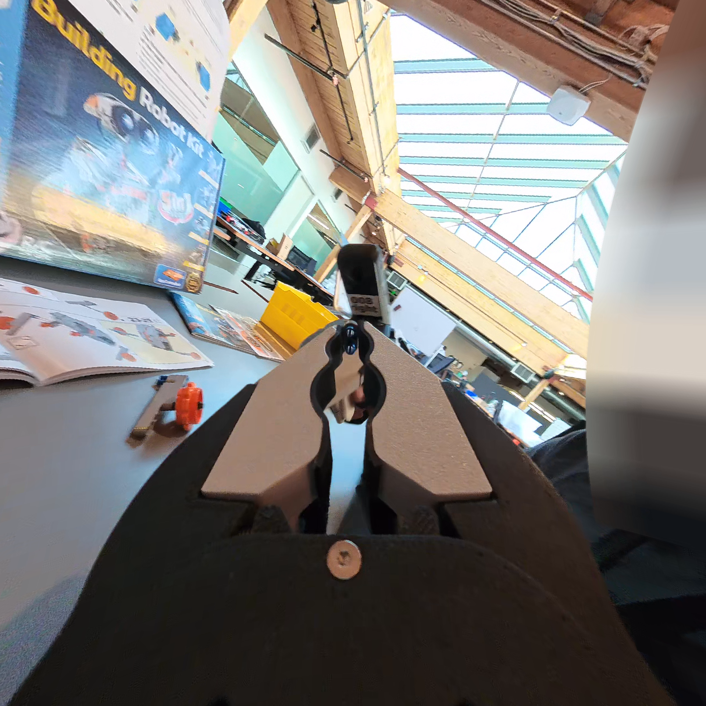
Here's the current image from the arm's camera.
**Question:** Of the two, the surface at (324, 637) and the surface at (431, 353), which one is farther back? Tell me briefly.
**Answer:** The surface at (431, 353), by depth.

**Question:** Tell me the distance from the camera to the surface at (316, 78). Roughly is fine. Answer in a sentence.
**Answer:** It's about 16 ft away.

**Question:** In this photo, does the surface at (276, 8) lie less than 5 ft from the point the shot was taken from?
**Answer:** no

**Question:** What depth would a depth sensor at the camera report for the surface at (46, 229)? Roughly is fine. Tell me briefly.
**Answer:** Somewhere near 1 ft.

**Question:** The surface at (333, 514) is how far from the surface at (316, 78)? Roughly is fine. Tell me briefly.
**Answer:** roughly 21 ft

